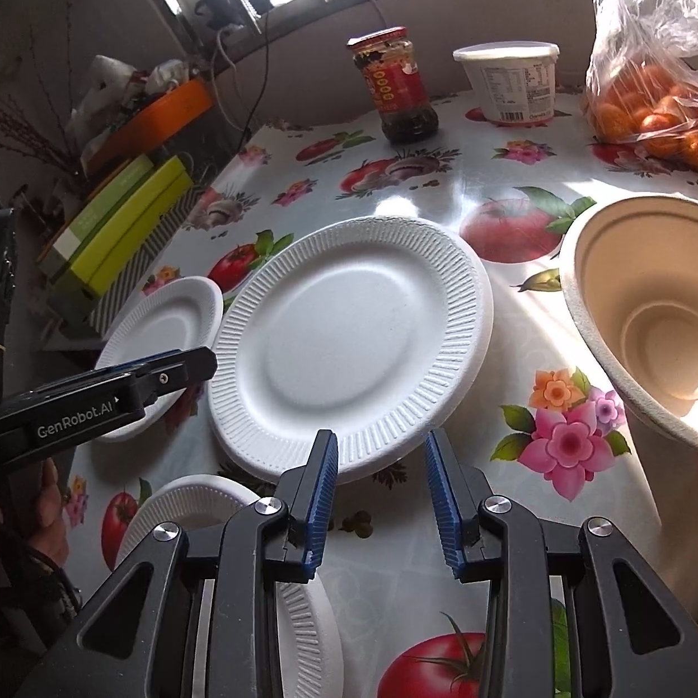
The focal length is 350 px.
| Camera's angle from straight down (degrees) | 43 |
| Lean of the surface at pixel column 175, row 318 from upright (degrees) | 83 |
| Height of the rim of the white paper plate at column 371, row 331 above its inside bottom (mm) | 18 |
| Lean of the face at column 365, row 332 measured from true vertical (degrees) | 88 |
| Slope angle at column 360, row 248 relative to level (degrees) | 24 |
